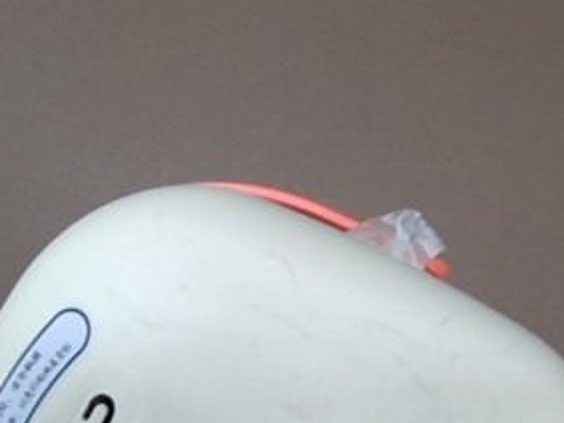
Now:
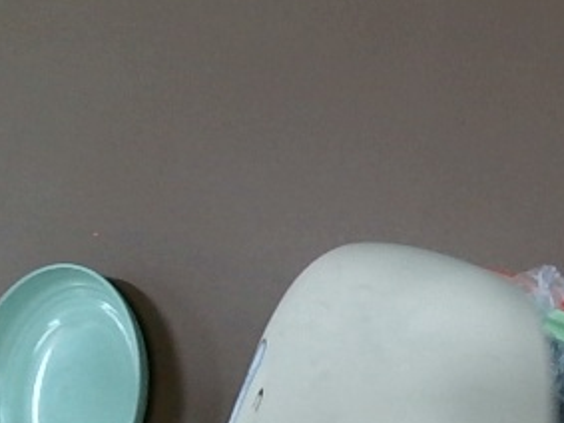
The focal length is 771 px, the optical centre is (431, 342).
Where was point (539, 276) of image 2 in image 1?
[397, 223]
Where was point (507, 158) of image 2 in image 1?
[378, 100]
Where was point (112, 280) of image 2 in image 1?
out of view
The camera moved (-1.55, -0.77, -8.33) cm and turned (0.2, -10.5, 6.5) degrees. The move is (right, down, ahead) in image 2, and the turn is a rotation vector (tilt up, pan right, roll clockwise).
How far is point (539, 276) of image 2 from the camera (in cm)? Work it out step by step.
Match in image 1: (397, 223)
Lens distortion: small
Corrected for the turn = (397, 223) rotated by (-0.2, 10.5, -6.5) degrees = (525, 221)
Disparity in y = 221 − 276 = -55 px
Pixels from centre = 221 − 342 = -121 px
Depth = (focal length × move down − pixels from centre × move ahead) / disparity = (771 × (-0.77) − (-121) × (-8.33)) / (-55) = (-593.67 − 1007.93) / (-55) = -1601.6 / (-55) = 29.1 cm
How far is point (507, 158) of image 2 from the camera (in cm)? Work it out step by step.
Match in image 1: (378, 100)
Lens distortion: small
Corrected for the turn = (378, 100) rotated by (-0.2, 10.5, -6.5) degrees = (492, 102)
Disparity in y = 102 − 158 = -56 px
Pixels from centre = 102 − 342 = -240 px
Depth = (focal length × move down − pixels from centre × move ahead) / disparity = (771 × (-0.77) − (-240) × (-8.33)) / (-56) = (-593.67 − 1999.2) / (-56) = -2592.87 / (-56) = 46.3 cm
